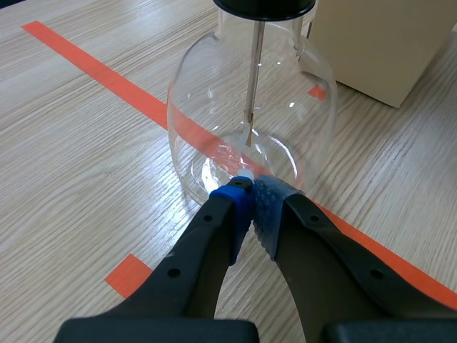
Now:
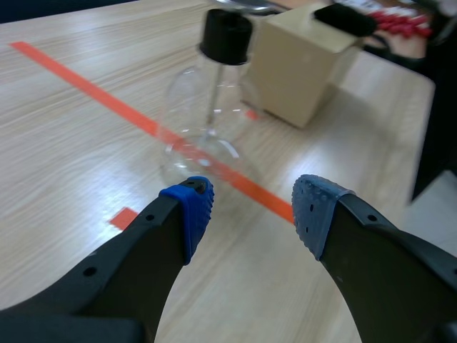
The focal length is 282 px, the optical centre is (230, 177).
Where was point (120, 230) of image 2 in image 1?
[120, 293]
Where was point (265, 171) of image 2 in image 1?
[341, 183]
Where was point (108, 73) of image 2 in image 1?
[126, 49]
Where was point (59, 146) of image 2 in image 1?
[57, 159]
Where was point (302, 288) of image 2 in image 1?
out of view
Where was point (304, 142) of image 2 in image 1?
[402, 129]
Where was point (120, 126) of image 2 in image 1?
[134, 124]
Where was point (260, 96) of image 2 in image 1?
[331, 61]
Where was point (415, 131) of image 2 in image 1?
out of view
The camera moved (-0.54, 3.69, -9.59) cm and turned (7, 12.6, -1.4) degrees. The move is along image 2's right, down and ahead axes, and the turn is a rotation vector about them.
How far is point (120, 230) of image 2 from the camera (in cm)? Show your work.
Same point in image 1: (120, 293)
Lens distortion: small
Without the rotation = (120, 293) rotated by (-7, -12.6, 1.4) degrees = (26, 350)
Parallax in y = 350 - 230 = 120 px
Pixels from centre = 350 - 177 = 173 px
Depth = (focal length × move down - pixels from centre × move ahead) / parallax = (282 × 3.69 - 173 × (-9.59)) / 120 = (1040.58 - (-1659.07)) / 120 = 2699.65 / 120 = 22.5 cm
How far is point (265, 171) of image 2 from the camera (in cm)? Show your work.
Same point in image 1: (341, 183)
Lens distortion: small
Without the rotation = (341, 183) rotated by (-7, -12.6, 1.4) degrees = (274, 218)
Parallax in y = 218 - 171 = 47 px
Pixels from centre = 218 - 177 = 41 px
Depth = (focal length × move down - pixels from centre × move ahead) / parallax = (282 × 3.69 - 41 × (-9.59)) / 47 = (1040.58 - (-393.19)) / 47 = 1433.77 / 47 = 30.5 cm
